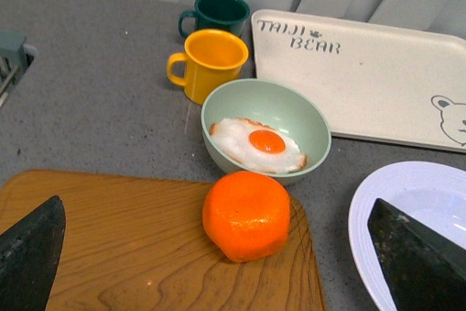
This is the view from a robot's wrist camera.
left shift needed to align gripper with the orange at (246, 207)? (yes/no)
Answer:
No
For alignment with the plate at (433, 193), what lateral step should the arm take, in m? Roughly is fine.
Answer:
0.25 to the right
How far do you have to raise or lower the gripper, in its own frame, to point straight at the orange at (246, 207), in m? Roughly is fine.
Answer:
0.12 down
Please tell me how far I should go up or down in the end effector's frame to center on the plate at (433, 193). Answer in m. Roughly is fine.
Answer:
0.17 down
